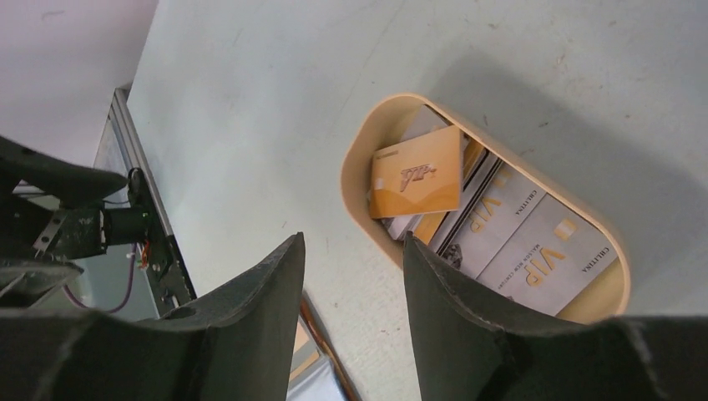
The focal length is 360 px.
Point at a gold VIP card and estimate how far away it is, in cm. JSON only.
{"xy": [417, 166], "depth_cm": 24.6}
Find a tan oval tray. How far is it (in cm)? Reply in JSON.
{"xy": [600, 300], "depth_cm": 19.3}
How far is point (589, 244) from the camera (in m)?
0.197
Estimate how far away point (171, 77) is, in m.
0.567
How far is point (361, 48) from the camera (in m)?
0.316
